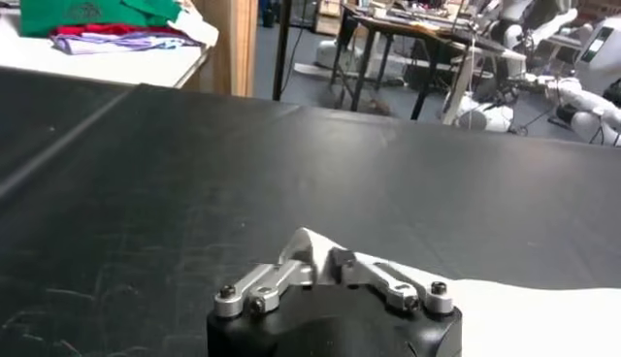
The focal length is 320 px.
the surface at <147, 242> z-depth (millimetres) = 244
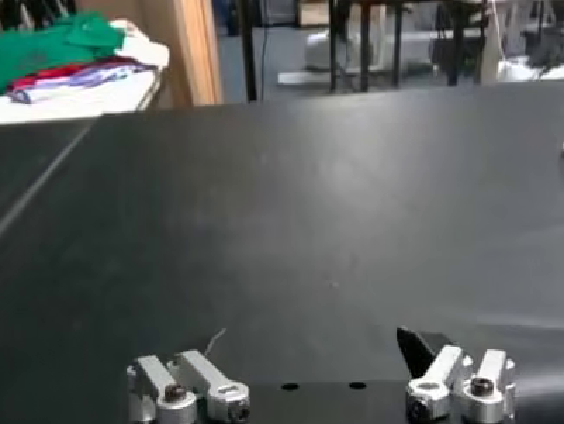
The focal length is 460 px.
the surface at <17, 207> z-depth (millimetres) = 478
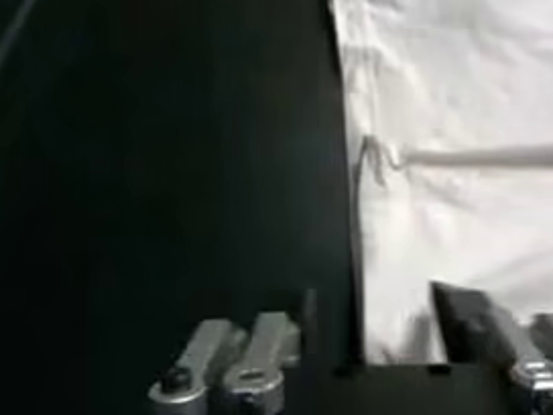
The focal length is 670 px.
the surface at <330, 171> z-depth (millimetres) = 331
